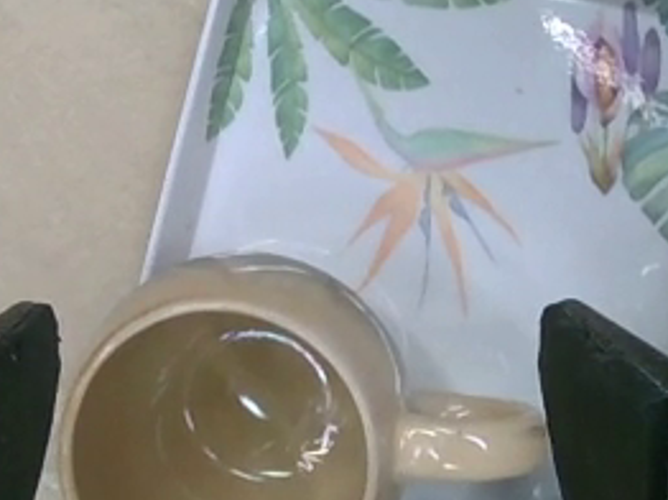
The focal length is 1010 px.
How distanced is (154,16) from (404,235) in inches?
4.58

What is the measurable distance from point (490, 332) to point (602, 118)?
0.081 metres

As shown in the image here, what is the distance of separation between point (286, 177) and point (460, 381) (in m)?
0.091

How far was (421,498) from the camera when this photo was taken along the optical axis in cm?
34.8

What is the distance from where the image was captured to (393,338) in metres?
0.346

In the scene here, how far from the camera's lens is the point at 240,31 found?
13.42 inches

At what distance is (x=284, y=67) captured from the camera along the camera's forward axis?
13.51 inches

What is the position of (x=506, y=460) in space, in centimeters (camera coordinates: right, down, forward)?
(4.6, 5.6, 27.1)

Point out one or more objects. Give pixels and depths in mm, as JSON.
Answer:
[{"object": "tan cup", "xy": [225, 442], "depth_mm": 339}, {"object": "leaf-patterned tray", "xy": [238, 34], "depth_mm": 340}]

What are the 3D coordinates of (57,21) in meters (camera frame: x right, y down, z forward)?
(-0.098, -0.081, 0.349)

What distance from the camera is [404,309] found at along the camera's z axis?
13.57 inches

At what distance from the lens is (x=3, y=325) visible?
132mm

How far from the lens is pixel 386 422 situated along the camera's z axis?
26.4cm

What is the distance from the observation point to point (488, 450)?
10.67 inches

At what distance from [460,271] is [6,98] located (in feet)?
0.562
